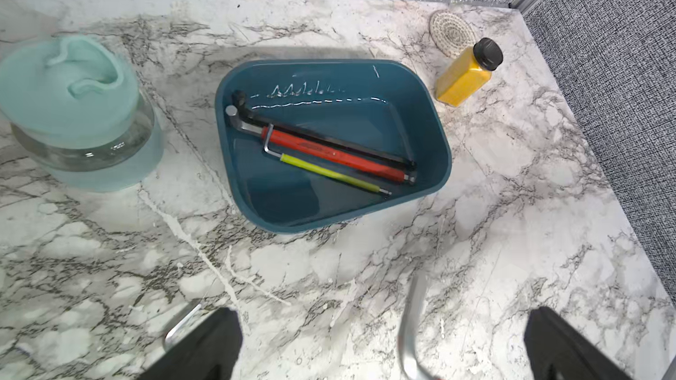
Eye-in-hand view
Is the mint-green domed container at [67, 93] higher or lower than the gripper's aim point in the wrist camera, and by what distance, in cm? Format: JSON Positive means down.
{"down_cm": -3.5}
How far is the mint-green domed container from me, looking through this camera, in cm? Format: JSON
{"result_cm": 18.1}
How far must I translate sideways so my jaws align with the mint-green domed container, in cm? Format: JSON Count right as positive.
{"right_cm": -18.6}
